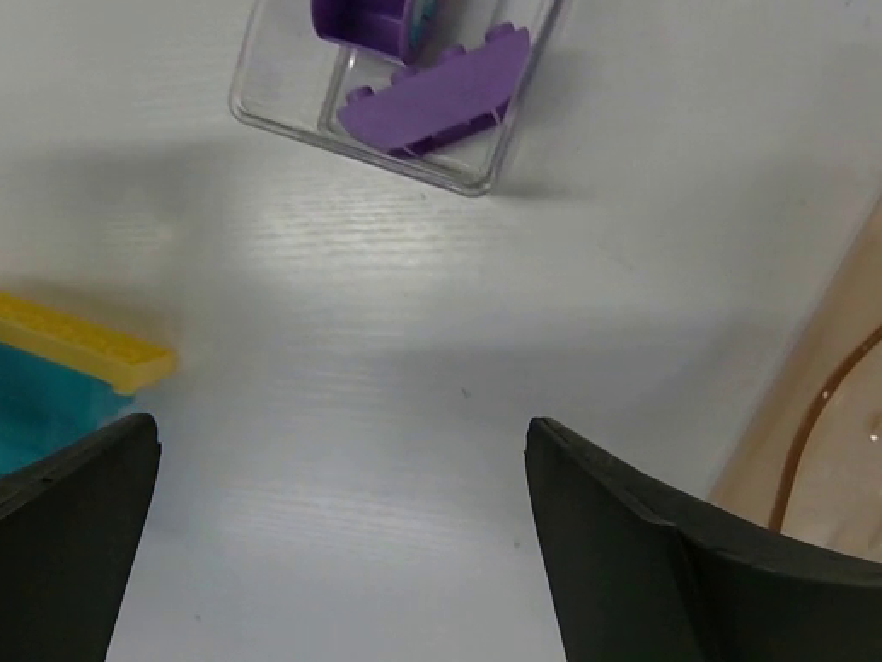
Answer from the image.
(1) Tell me which of the yellow lego at [108, 355] and the purple lego at [439, 104] sits nearer to the lens. Tell me briefly.
Solution: The nearer one is the purple lego.
(2) How much does the purple lego at [439, 104] measure along its longest side? Tell me briefly.
Solution: I'd say 5.6cm.
(3) Please give distance of the yellow lego at [108, 355] from the purple lego at [439, 104]. Tell me briefly.
Solution: They're about 15.5cm apart.
